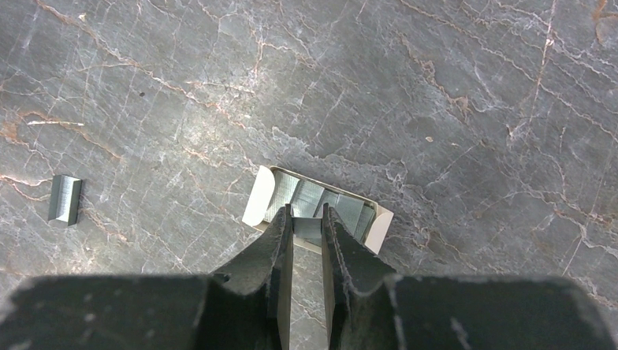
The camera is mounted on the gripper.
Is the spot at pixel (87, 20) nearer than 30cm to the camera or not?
Yes
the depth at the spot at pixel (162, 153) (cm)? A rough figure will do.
Approx. 18cm
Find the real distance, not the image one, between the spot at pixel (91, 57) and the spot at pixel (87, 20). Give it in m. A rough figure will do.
Approx. 0.02m
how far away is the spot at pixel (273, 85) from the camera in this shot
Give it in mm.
Approx. 171mm
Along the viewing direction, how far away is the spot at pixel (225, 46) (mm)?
Approx. 172mm
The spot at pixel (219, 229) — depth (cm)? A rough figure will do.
Approx. 18cm
